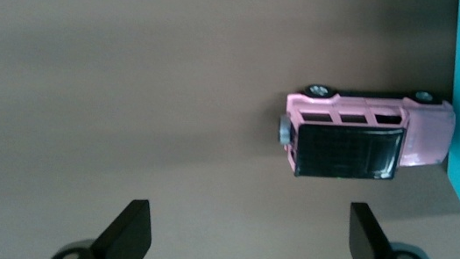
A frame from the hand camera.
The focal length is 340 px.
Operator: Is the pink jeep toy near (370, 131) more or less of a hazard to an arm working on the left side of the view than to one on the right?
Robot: Less.
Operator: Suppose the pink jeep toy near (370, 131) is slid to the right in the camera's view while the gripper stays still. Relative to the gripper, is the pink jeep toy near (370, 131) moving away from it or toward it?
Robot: Away from it.
